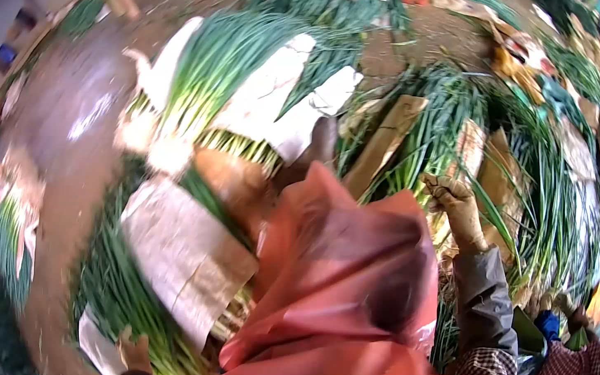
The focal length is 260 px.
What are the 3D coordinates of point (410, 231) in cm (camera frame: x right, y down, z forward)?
(20.5, 8.1, 43.6)

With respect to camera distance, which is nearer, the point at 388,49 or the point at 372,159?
the point at 372,159

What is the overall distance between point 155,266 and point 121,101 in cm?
114.5

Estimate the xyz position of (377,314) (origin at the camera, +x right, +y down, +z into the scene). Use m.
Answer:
(0.149, 0.236, 0.417)

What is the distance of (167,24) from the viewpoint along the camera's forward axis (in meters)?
1.50

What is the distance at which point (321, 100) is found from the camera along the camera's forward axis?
982mm

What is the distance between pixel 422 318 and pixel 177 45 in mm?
1222

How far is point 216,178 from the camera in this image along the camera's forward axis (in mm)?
827

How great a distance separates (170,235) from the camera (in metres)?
0.68

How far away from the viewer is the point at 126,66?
1291 mm

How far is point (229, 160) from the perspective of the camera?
2.755 ft

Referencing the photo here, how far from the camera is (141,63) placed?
701 mm

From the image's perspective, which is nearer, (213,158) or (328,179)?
(328,179)

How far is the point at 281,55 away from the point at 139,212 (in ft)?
2.65

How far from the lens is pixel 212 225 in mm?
713

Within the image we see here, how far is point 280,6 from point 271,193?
3.948 feet

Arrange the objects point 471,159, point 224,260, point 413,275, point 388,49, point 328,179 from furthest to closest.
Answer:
point 388,49 → point 471,159 → point 224,260 → point 328,179 → point 413,275

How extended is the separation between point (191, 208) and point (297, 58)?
2.353 feet

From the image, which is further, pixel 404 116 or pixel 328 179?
pixel 404 116

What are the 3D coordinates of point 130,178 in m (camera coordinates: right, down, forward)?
(-0.737, -0.041, 0.929)

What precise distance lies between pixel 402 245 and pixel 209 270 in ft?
1.59

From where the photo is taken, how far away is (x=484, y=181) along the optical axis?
72.6cm

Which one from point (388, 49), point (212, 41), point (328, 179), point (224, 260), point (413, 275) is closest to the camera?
point (413, 275)
